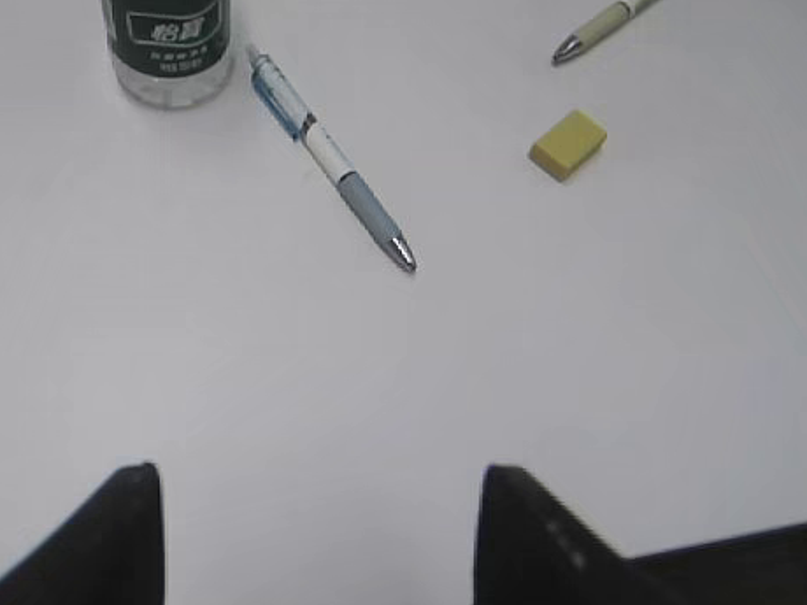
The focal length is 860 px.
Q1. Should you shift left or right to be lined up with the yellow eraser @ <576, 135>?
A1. Right, I think.

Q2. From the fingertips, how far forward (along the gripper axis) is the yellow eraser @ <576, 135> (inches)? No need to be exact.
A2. It's 13 inches.

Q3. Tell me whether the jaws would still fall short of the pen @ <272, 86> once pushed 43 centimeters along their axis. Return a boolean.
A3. false

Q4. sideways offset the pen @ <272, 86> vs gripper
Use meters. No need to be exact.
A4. Roughly 0.02 meters to the left.

